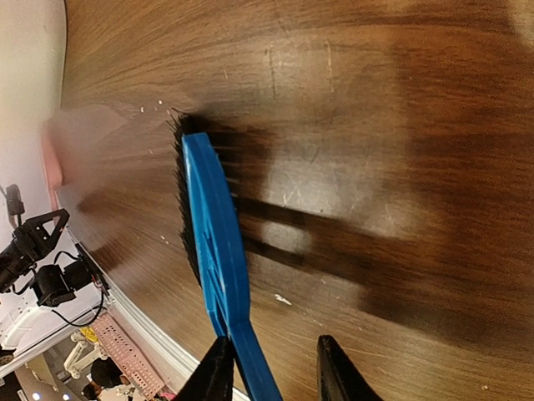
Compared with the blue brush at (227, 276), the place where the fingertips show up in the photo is lower.
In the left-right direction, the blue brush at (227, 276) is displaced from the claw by 1.5 cm left.
